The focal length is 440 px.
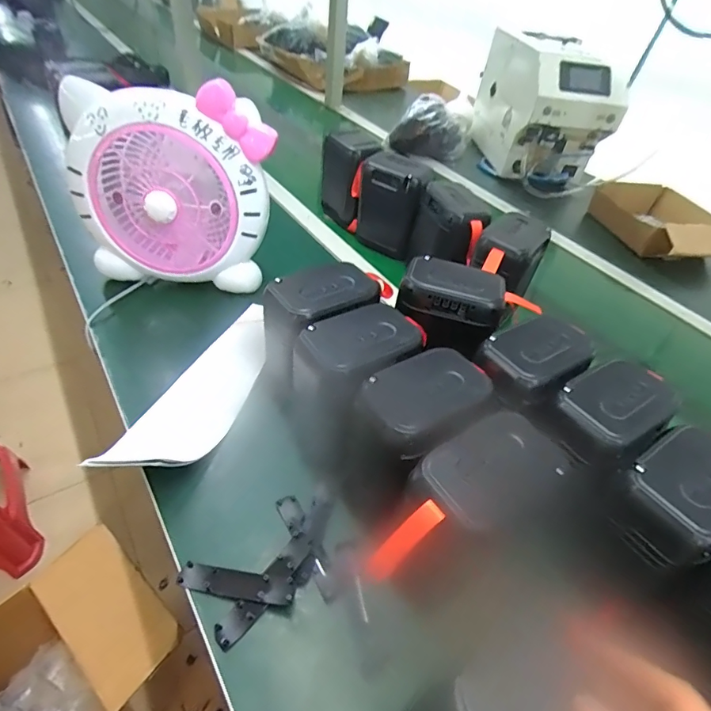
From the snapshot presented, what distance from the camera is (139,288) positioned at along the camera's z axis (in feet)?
2.149

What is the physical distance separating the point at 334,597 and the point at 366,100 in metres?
1.583

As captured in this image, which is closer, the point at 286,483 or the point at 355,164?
the point at 286,483

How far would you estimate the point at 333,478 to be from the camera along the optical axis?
1.458ft

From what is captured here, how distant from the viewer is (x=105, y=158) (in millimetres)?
592

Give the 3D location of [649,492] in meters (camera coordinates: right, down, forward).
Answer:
(0.217, 0.101, 0.325)

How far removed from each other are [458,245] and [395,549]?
47.2cm

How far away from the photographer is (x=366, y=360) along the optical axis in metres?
0.396

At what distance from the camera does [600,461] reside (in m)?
0.366

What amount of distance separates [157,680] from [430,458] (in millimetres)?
968

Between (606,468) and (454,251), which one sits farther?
(454,251)

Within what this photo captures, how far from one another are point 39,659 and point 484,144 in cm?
154.6

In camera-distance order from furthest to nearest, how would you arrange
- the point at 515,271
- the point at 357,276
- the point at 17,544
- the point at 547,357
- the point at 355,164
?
the point at 17,544 > the point at 355,164 > the point at 515,271 > the point at 357,276 > the point at 547,357

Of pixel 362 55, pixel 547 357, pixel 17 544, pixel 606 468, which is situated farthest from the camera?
pixel 362 55

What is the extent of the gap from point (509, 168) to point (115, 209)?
893mm

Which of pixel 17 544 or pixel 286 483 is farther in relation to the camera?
pixel 17 544

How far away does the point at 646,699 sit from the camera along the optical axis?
218 mm

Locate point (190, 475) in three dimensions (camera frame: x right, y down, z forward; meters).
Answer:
(-0.166, 0.121, 0.446)

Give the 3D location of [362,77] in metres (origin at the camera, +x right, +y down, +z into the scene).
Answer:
(0.022, -0.922, 1.470)

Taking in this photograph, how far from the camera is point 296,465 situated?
0.452 metres

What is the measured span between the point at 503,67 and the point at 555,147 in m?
0.247

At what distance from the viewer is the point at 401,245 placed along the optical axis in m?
0.798

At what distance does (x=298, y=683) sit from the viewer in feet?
1.125
